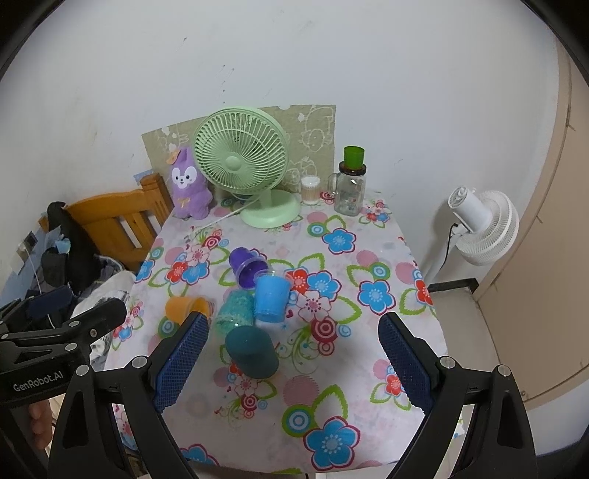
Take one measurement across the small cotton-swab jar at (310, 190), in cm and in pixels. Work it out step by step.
Real span ≈ 8.7 cm
Edges: (310, 175), (310, 204)
Span in the image = 204 - 175 = 29 px
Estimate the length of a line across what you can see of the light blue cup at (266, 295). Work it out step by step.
Real span ≈ 6.1 cm
Edges: (254, 294), (288, 299)
Span in the image = √((288 - 254)² + (299 - 294)²) = 34 px
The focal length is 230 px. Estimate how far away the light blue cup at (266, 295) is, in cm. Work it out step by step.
Distance = focal length × real span / span in the image = 230 × 6.1 / 34 = 41.3 cm
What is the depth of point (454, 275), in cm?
113.3
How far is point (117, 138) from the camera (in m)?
0.526
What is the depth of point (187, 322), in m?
0.100
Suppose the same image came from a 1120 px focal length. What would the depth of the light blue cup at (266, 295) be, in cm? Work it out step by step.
Distance = focal length × real span / span in the image = 1120 × 6.1 / 34 = 200.9 cm
